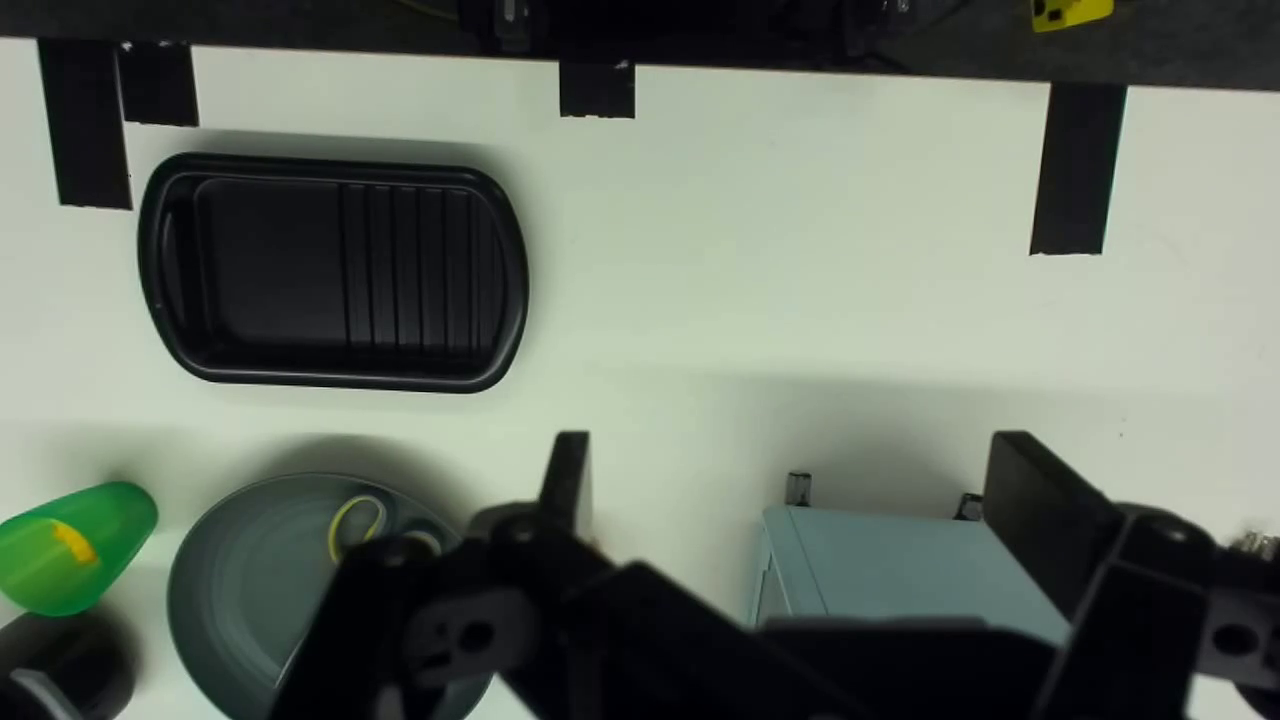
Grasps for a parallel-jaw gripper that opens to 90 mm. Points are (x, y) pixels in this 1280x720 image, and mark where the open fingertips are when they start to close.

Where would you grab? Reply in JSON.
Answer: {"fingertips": [[351, 339], [355, 394]]}

